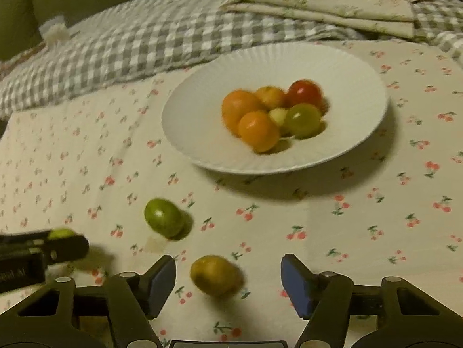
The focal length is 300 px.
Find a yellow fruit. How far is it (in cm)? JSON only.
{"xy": [214, 276], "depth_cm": 17.7}
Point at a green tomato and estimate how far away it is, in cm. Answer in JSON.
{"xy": [164, 217], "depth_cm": 21.9}
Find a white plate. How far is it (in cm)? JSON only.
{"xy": [355, 91], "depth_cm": 25.1}
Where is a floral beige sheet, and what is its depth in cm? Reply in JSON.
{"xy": [432, 202], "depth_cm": 18.3}
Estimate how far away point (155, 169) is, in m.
0.284
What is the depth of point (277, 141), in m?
0.227
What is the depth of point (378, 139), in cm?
23.9
